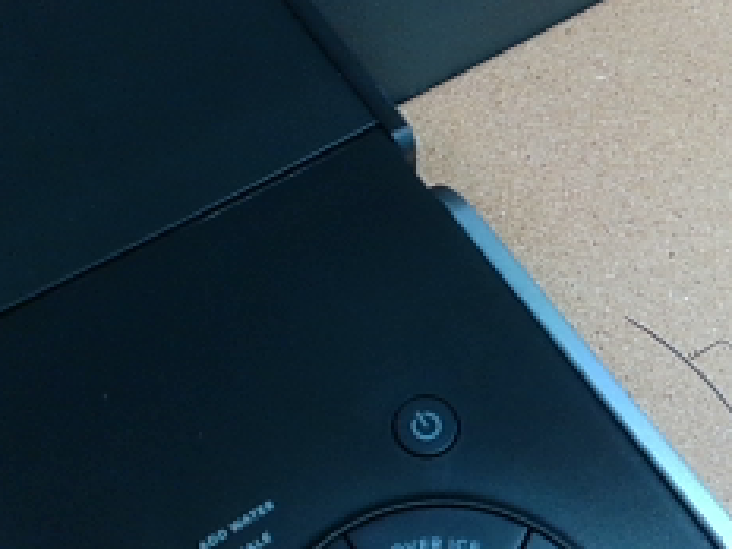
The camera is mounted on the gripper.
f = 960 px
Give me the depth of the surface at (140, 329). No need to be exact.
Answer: 19 cm
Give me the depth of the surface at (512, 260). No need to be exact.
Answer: 20 cm
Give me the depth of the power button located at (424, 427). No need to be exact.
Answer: 18 cm
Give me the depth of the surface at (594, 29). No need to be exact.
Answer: 63 cm
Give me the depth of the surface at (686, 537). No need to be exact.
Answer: 17 cm
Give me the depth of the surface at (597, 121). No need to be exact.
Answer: 60 cm
